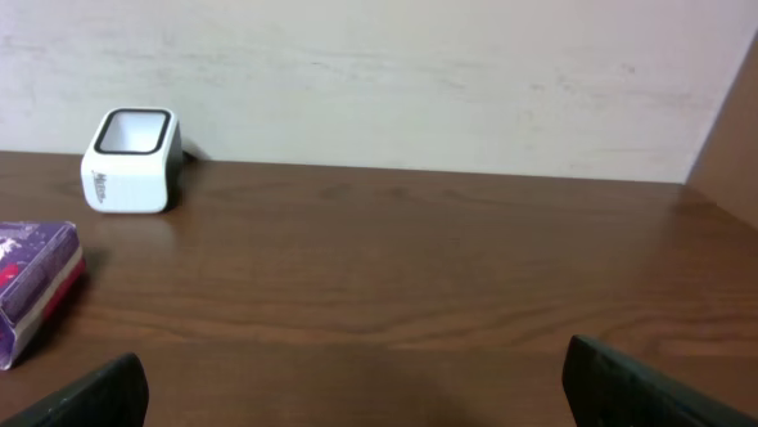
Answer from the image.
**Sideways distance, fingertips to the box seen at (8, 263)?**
23.6cm left.

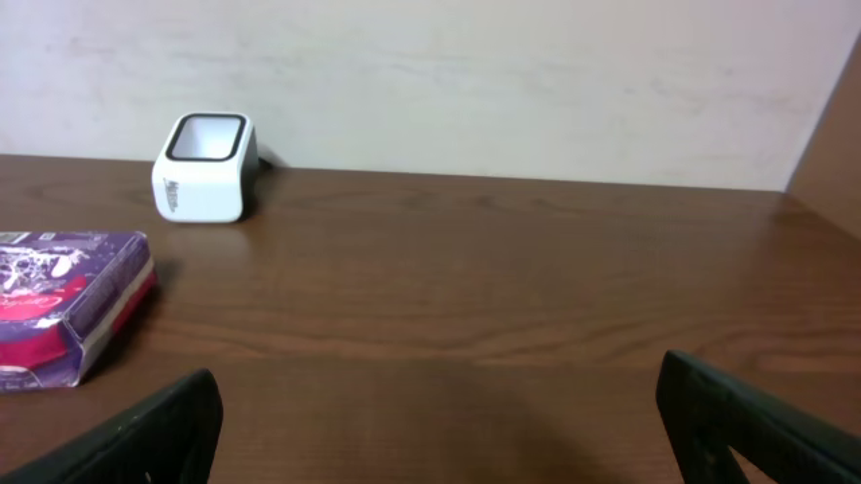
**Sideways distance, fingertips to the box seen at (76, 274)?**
23.6cm left.

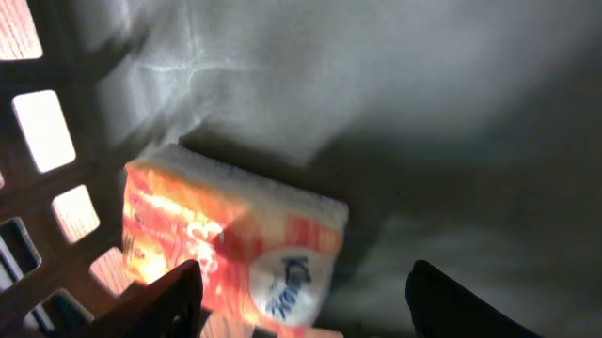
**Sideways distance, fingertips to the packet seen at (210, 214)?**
2.8cm left.

